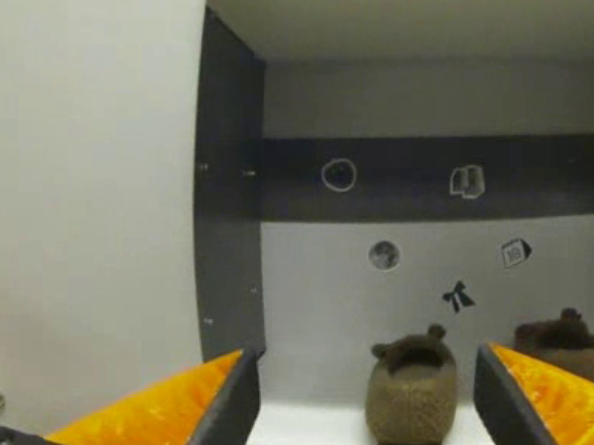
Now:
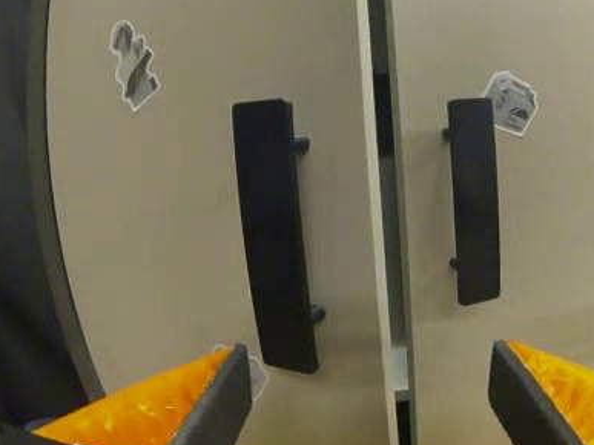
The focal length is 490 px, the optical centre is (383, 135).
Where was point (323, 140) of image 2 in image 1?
moved
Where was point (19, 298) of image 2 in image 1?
hidden
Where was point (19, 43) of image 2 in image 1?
hidden
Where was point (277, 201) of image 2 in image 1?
moved
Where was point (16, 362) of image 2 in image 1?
hidden
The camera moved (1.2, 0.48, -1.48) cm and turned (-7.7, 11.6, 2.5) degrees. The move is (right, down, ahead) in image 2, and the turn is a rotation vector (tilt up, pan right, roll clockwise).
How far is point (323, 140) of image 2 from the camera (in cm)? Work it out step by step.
Match in image 1: it moved, so can't triangulate
Depth ≈ 23.9 cm
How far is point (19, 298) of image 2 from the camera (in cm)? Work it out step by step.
Match in image 1: hidden, so can't triangulate
Depth ≈ 64.6 cm
